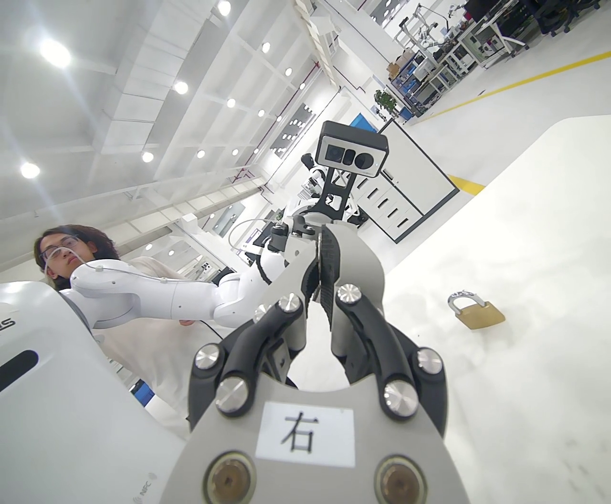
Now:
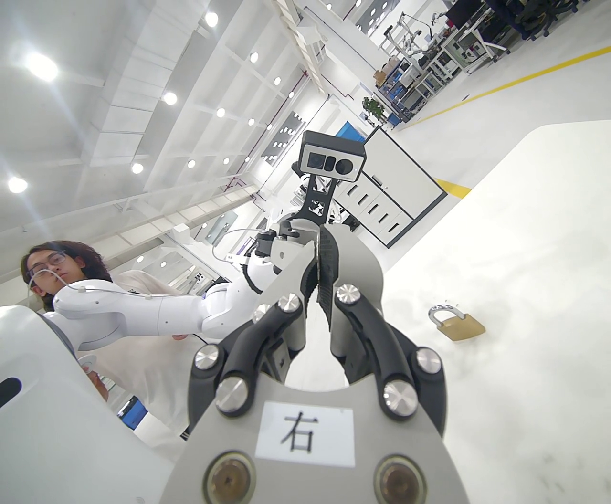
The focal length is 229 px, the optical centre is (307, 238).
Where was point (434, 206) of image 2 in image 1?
[445, 202]
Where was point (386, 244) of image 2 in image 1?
[395, 239]
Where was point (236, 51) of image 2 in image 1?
[248, 40]
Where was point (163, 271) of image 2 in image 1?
[171, 259]
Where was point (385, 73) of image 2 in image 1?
[399, 66]
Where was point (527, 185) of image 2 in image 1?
[551, 176]
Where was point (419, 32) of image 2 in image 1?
[435, 24]
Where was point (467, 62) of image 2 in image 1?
[483, 57]
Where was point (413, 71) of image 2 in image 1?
[428, 64]
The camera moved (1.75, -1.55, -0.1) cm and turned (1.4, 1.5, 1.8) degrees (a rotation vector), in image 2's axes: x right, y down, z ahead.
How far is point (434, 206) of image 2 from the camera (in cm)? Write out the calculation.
Same point in image 1: (445, 202)
Lens distortion: small
Without the rotation = (445, 202) rotated by (-1.4, -1.5, -1.8) degrees = (435, 204)
Disparity in y = 204 - 206 = -2 px, too small to triangulate
Estimated depth ≈ 208.9 cm
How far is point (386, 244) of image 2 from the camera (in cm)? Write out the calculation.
Same point in image 1: (395, 239)
Lens distortion: small
Without the rotation = (395, 239) rotated by (-1.4, -1.5, -1.8) degrees = (388, 242)
Disparity in x = 388 - 386 = 2 px, too small to triangulate
Estimated depth ≈ 229.2 cm
